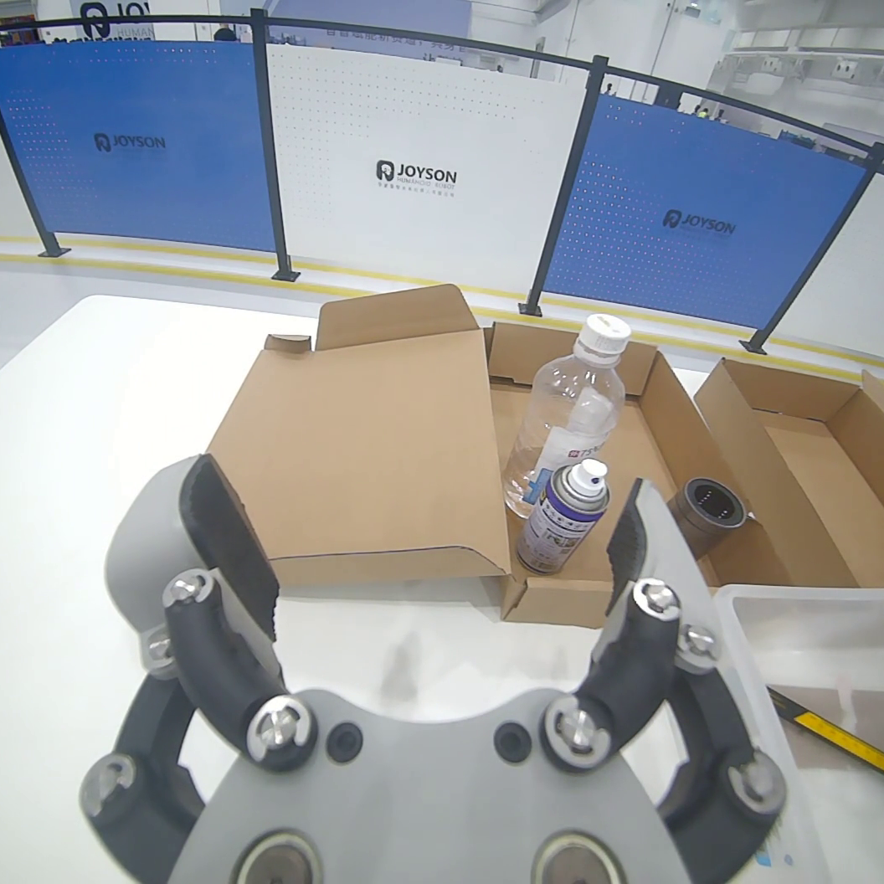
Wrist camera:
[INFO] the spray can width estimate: 0.041 m.
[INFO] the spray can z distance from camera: 0.277 m.
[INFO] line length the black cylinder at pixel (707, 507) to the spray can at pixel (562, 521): 0.146 m.
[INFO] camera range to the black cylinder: 0.324 m.
